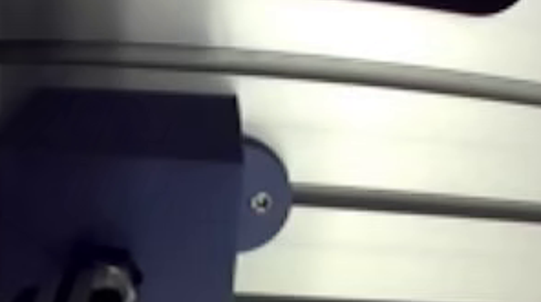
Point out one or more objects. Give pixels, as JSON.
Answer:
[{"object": "bolt", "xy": [103, 279]}]

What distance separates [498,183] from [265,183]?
0.314 ft

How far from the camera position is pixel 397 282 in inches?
11.25

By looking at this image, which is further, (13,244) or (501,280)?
(501,280)

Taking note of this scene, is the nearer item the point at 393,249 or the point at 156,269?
the point at 156,269

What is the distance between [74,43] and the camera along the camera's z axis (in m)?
0.249

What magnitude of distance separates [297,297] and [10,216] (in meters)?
0.141

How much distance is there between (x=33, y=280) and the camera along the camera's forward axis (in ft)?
0.647

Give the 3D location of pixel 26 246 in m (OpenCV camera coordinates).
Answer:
(-0.071, 0.027, 0.194)

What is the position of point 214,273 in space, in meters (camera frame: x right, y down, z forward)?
(-0.016, 0.036, 0.201)

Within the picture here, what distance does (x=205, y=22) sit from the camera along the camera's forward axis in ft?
0.806

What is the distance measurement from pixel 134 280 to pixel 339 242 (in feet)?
0.347

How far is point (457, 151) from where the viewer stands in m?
0.268

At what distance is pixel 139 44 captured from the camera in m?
0.251

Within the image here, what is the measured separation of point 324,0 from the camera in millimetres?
246

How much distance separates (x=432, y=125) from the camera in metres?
0.264

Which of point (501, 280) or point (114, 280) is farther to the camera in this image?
point (501, 280)

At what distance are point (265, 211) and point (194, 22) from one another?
7.4 centimetres
